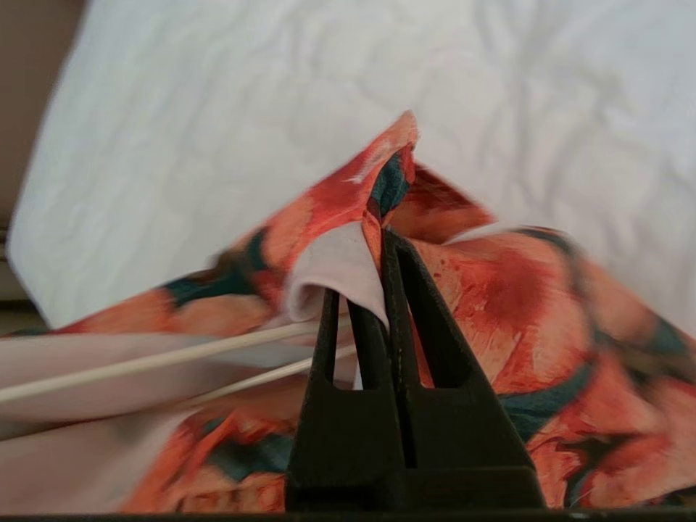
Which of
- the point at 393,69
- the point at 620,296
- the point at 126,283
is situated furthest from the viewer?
the point at 126,283

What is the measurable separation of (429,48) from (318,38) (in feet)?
0.389

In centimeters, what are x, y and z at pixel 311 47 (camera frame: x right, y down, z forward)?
(-3.4, -19.5, 42.4)

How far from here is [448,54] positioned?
0.342 metres

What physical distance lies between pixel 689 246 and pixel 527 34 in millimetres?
165

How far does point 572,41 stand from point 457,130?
3.50 inches

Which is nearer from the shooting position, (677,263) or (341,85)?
(677,263)

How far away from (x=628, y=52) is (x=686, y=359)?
7.19 inches

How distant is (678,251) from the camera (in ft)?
0.866

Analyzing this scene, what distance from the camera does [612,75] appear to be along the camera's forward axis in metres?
0.287

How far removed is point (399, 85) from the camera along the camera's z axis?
365mm

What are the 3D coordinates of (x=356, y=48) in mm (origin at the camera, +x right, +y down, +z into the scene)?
(6, -178, 392)

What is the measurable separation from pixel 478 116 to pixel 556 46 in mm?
63

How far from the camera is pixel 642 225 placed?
274 millimetres

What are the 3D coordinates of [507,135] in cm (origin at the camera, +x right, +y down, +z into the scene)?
(10.8, -8.6, 32.1)

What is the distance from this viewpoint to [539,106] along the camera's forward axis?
0.304 meters

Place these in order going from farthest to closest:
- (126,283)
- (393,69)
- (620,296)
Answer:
(126,283) > (393,69) > (620,296)

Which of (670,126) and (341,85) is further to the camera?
(341,85)

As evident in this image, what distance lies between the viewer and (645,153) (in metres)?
0.274

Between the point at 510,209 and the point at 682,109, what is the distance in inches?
4.31

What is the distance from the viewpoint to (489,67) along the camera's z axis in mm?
324

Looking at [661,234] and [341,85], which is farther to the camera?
[341,85]

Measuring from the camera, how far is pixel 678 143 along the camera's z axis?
0.271 metres
